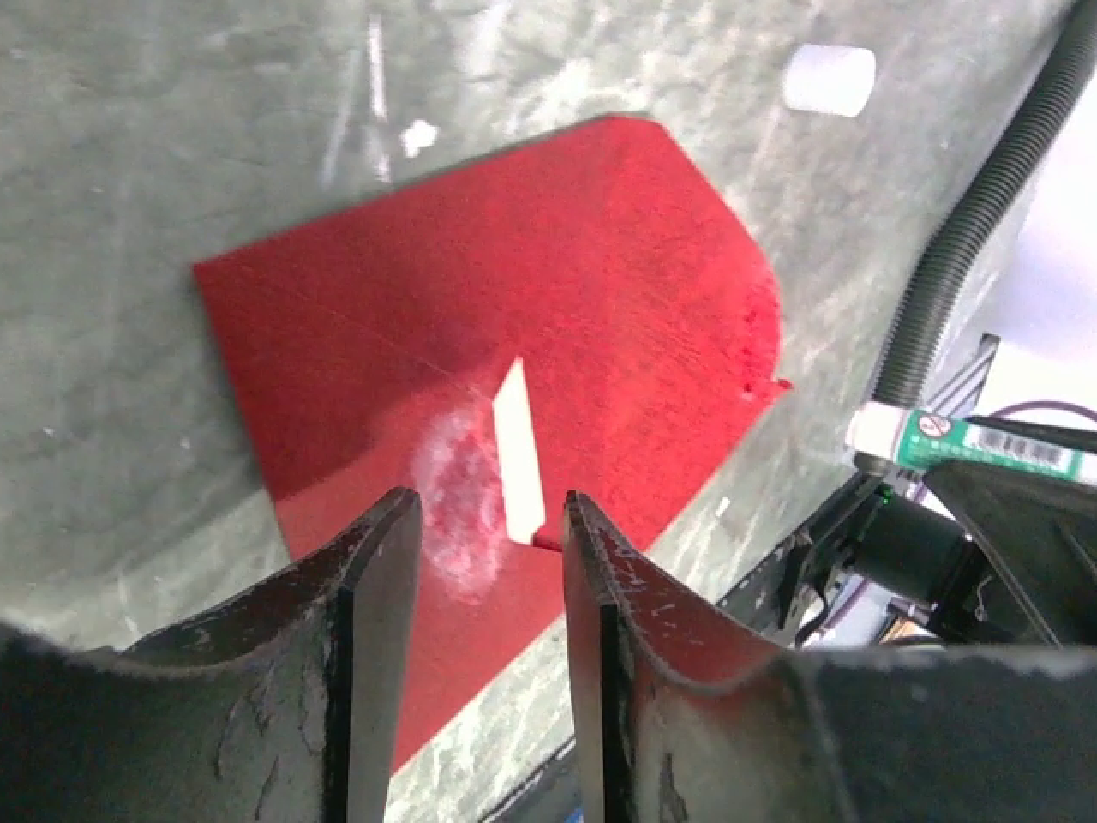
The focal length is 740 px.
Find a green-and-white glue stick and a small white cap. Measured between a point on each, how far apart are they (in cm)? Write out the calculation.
Green-and-white glue stick: pixel (914, 438), depth ≈ 23.8 cm
Small white cap: pixel (833, 69), depth ≈ 22.4 cm
Gap across the image ≈ 11.7 cm
Depth gap = 23.8 − 22.4 = 1.4 cm
Total distance = √(gap across the image² + depth gap²) = √(11.7² + 1.4²) = 11.8 cm
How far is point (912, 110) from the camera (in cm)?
32.4
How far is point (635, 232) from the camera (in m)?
0.206
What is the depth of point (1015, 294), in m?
0.656
